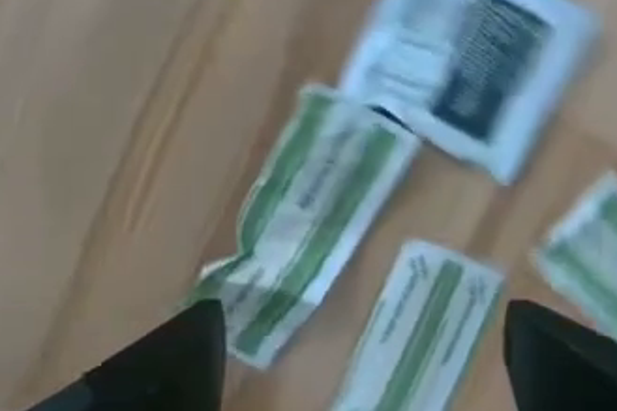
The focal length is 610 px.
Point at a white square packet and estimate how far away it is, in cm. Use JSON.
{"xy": [473, 53], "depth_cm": 16.6}
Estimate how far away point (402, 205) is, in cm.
17.3
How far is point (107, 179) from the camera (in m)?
0.17
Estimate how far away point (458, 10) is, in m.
0.16
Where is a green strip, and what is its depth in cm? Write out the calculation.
Position in the image: (404, 363)
Edge pixels: (353, 358), (448, 402)
Apparent size = √((448 - 353)² + (402 - 358)²) = 105 px
Actual size ≈ 3.3 cm
Depth = focal length × actual size / apparent size = 610 × 3.3 / 105 = 19.2 cm
